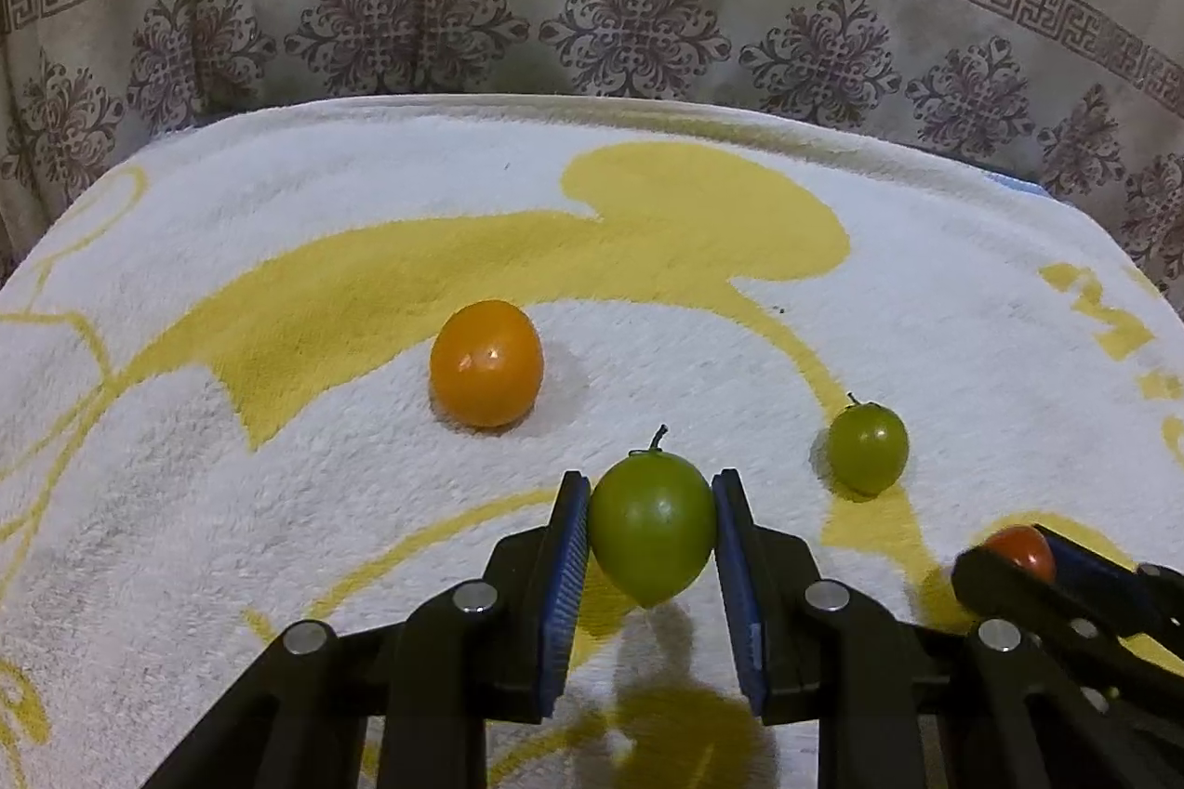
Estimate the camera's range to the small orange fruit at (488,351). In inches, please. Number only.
6.6

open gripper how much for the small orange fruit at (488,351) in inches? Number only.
1.4

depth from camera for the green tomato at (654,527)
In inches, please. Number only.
4.3

